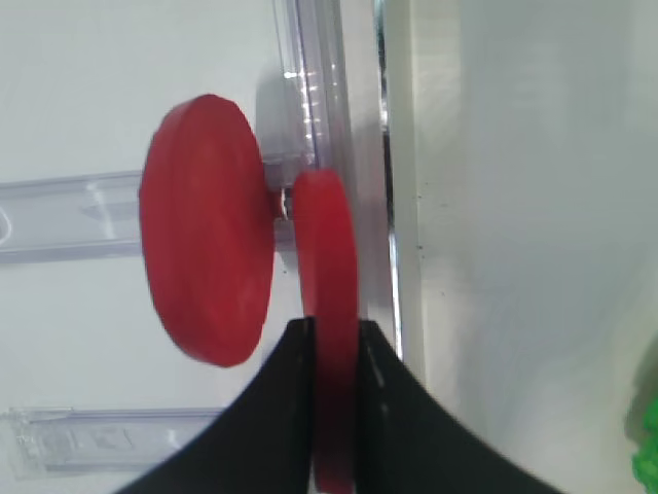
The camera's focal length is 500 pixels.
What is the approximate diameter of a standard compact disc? A standard compact disc is approximately 12 centimetres in diameter.
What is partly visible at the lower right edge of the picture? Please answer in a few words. A bright green object
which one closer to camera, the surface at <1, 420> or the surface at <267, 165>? the surface at <267, 165>
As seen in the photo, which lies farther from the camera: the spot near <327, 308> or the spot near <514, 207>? the spot near <514, 207>
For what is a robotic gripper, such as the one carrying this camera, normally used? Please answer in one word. Grasping
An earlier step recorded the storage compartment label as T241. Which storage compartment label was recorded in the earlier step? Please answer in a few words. T241
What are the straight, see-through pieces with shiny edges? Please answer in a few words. Clear plastic-like strips
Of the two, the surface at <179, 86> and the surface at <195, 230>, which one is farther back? the surface at <179, 86>
